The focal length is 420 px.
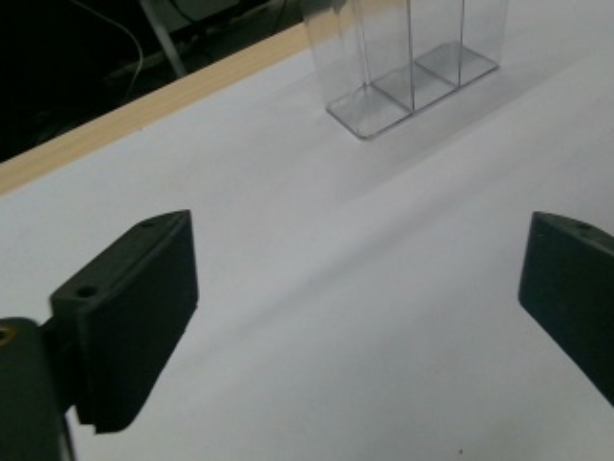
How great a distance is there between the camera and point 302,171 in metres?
0.29

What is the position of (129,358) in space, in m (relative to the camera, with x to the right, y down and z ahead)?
(-0.031, 0.023, 0.075)

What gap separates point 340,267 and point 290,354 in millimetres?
54

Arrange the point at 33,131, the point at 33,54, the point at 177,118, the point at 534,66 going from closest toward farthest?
the point at 534,66 → the point at 177,118 → the point at 33,54 → the point at 33,131

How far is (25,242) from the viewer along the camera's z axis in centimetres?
30.7

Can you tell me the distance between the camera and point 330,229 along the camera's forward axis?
0.815 feet

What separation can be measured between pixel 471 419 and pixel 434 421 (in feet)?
0.05

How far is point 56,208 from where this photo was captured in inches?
12.80

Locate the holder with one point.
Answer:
[409,79]

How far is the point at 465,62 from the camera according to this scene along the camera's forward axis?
11.32 inches

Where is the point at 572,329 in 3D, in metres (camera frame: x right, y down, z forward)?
(0.056, 0.021, 0.084)

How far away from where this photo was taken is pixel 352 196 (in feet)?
0.86

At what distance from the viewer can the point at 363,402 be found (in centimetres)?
18.3

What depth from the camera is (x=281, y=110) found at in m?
0.34

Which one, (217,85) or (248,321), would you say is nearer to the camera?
(248,321)

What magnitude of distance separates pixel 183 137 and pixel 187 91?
4.31 inches

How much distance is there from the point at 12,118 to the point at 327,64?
69.57 inches

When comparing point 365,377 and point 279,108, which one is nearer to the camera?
point 365,377
